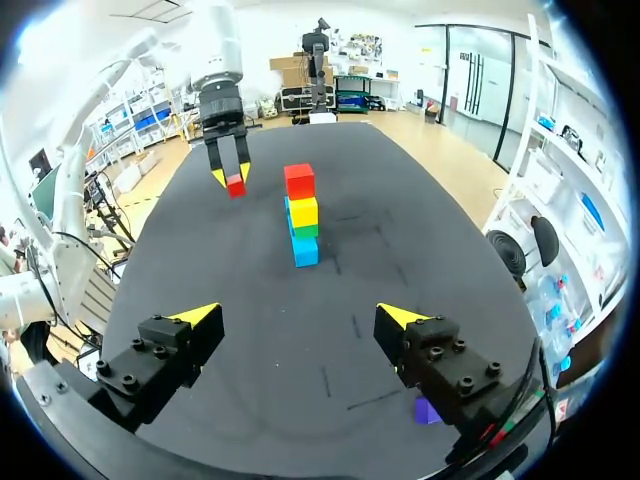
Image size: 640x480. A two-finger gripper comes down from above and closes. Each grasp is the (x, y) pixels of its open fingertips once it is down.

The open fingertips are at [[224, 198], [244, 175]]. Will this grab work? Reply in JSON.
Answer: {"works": true}

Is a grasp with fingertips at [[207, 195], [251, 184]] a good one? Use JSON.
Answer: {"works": false, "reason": "misses"}

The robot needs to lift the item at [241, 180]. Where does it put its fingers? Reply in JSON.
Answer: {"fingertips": [[212, 189], [253, 180]]}

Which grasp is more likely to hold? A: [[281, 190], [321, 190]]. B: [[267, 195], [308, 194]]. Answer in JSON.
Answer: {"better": "A", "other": "finger_hits_object"}

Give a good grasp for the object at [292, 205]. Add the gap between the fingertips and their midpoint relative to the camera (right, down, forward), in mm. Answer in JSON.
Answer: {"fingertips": [[279, 203], [324, 197]], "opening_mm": 51, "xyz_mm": [-6, -37, 238]}

